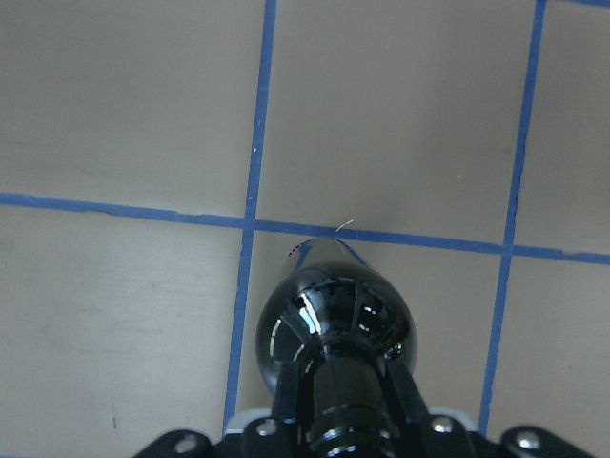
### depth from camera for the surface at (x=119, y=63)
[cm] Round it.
38 cm

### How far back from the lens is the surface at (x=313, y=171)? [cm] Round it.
40 cm

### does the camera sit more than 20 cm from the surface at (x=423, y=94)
yes

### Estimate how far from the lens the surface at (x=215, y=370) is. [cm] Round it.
40 cm

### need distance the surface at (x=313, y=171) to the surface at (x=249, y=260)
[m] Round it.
0.10 m

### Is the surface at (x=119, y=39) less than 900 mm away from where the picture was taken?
yes

